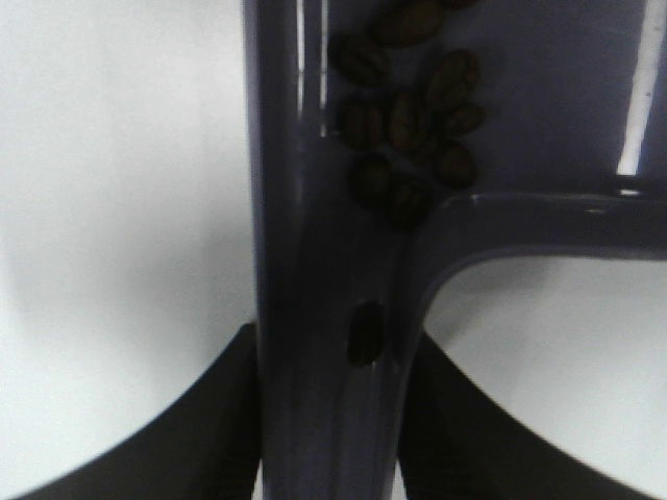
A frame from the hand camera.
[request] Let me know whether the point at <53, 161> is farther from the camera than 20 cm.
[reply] No.
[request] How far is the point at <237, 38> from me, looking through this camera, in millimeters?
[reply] 96 mm.
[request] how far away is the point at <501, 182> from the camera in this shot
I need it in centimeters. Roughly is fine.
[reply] 13 cm.
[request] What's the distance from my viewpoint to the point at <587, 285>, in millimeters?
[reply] 122 mm.
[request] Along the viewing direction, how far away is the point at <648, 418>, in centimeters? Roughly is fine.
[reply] 14 cm.
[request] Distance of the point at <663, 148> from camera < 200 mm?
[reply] Yes.
